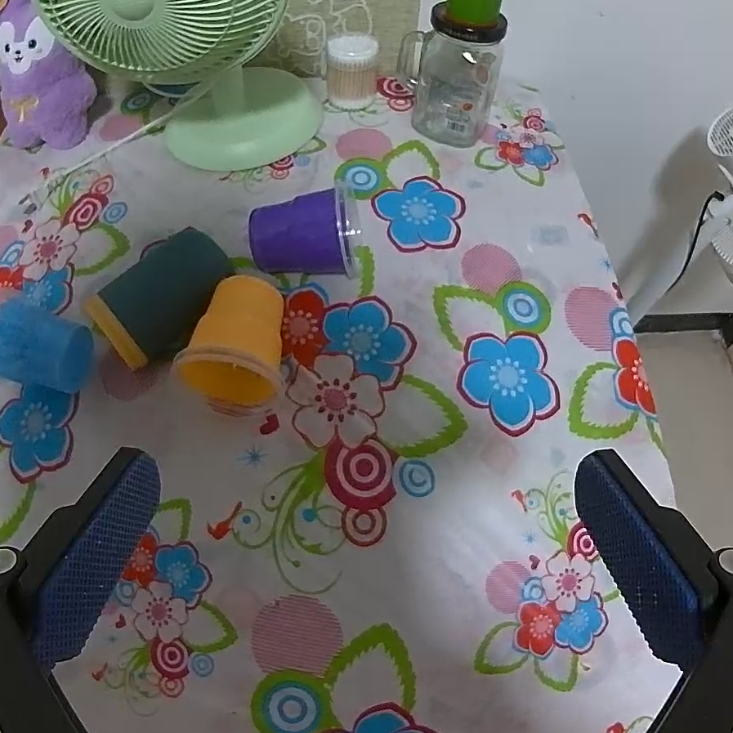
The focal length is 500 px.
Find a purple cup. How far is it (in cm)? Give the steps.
Pixel: (309, 235)
Edges: (302, 272), (306, 194)
Size in pixels = sqrt((306 - 302)^2 + (272 - 194)^2) = 78 px
Real size: about 6.0 cm
Depth = focal length * real size / size in pixels = 500 * 6.0 / 78 = 38.5 cm
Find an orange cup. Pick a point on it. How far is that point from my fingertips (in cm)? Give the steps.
Where the fingertips would meet: pixel (370, 448), depth: about 12.9 cm
Orange cup: pixel (231, 357), depth: about 29.0 cm
Ahead = object depth - fingertip depth = 29.0 - 12.9 = 16.1 cm
Right of the fingertips: about -8.1 cm
Down from the fingertips: about -0.8 cm
Straight-line distance = sqrt(ahead^2 + right^2 + down^2) = sqrt(16.1^2 + (-8.1)^2 + (-0.8)^2) = 18.0 cm
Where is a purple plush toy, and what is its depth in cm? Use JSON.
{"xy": [50, 91], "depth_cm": 44.2}
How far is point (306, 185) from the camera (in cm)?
46.8
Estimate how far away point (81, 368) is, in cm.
34.2
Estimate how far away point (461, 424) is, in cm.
34.8
